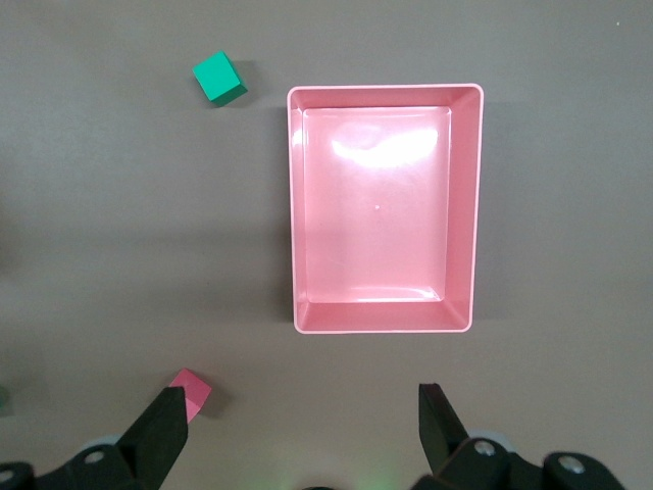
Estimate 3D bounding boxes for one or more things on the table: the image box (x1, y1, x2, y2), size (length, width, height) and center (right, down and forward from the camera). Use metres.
green cube: [193, 51, 247, 106], [0.053, 0.051, 0.049], [-0.145, -0.229, 0.551] m
pink plastic tray: [288, 85, 484, 334], [0.329, 0.249, 0.080], [0.076, -0.048, 0.564] m

